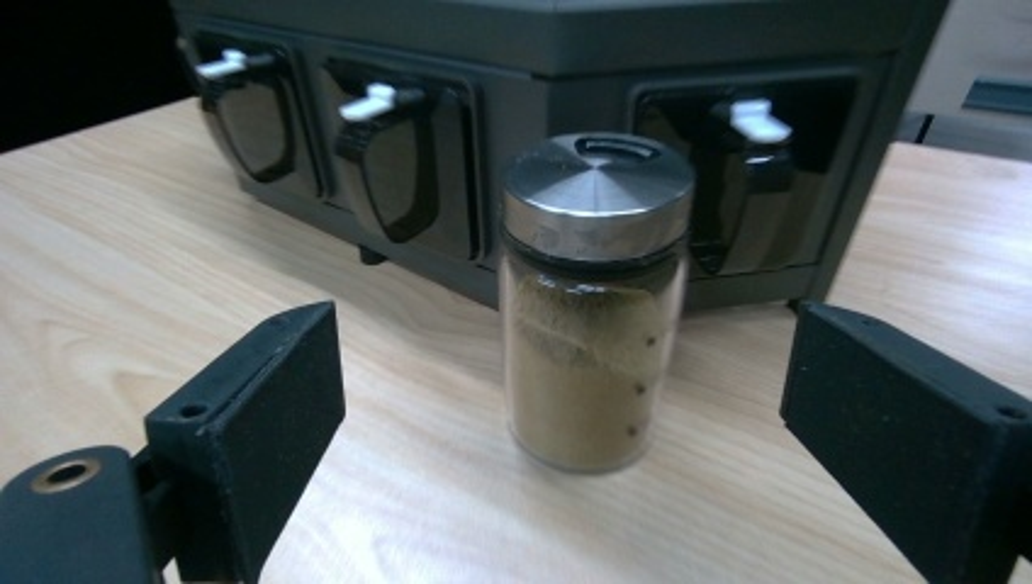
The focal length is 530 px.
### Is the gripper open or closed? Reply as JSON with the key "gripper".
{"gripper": "open"}

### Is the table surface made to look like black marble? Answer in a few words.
No, it looks like light wood.

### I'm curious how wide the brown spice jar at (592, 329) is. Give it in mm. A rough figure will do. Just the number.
51

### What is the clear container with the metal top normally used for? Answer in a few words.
Storing and dispensing seasoning.

